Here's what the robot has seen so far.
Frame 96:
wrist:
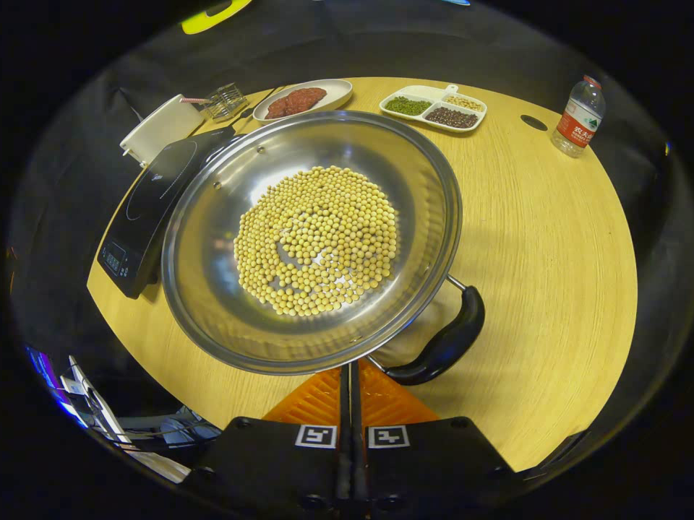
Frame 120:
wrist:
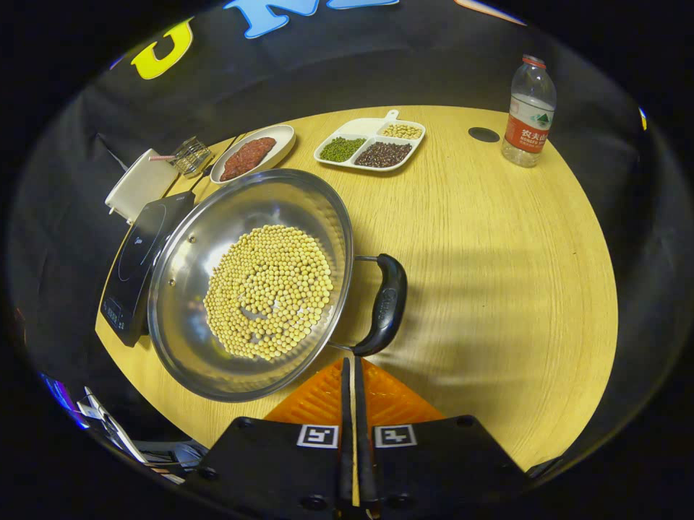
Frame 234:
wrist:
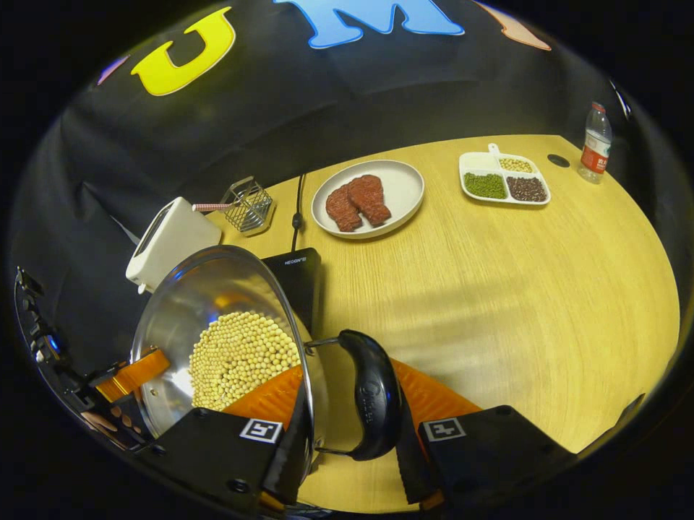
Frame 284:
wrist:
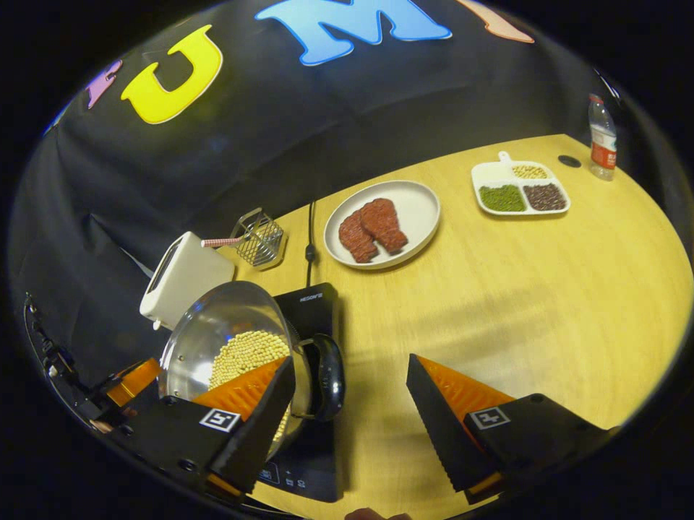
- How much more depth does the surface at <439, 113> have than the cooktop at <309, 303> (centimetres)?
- roughly 8.7 cm
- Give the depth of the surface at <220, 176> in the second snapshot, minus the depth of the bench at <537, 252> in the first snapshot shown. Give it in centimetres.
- 23.5 cm
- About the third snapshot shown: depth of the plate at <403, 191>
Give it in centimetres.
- roughly 38.4 cm
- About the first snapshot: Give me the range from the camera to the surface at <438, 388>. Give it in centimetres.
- roughly 16.2 cm
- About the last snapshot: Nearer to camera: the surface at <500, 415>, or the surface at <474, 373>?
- the surface at <500, 415>
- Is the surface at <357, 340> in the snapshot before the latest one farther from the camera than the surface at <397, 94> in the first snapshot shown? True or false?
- false
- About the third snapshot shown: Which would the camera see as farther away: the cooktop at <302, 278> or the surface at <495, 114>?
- the surface at <495, 114>
